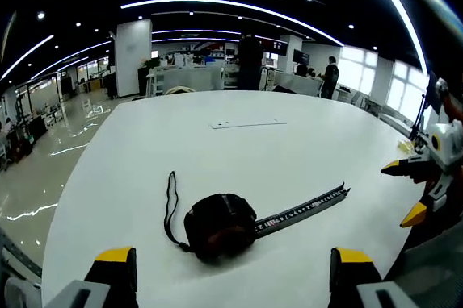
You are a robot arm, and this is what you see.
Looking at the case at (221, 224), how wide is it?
From the image, the width of the case at (221, 224) is estimated at 8.6 centimeters.
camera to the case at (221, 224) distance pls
The camera sees the case at (221, 224) at a depth of 16.9 centimeters.
